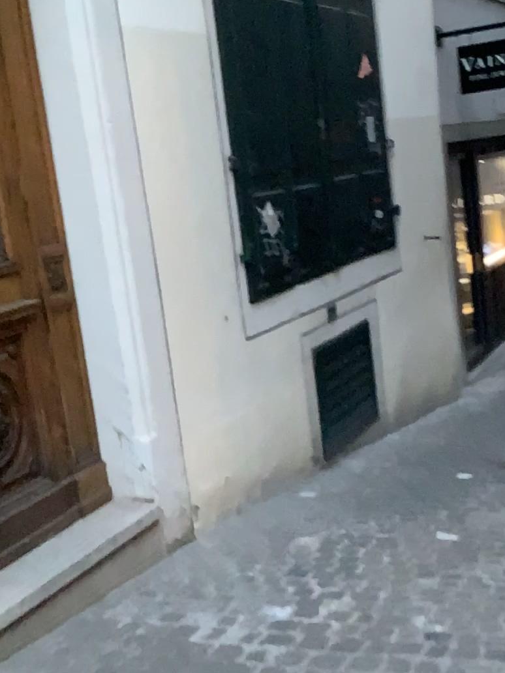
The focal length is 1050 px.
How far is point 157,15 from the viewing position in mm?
4359

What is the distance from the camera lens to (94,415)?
4.15 meters

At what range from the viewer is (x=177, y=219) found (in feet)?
14.6

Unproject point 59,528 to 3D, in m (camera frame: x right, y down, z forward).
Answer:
(-0.72, 0.72, 3.98)

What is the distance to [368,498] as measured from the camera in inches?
192

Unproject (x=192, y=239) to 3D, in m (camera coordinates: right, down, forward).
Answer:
(-0.26, -0.42, 4.53)

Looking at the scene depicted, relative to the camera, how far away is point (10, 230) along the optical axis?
3852 mm

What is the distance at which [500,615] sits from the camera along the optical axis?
333cm

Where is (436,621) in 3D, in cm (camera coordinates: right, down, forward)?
(59, 92, 334)

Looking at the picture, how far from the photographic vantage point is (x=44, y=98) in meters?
4.01

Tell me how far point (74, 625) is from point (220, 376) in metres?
1.43

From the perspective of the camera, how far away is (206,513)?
4.57 meters

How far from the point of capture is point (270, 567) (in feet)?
13.2
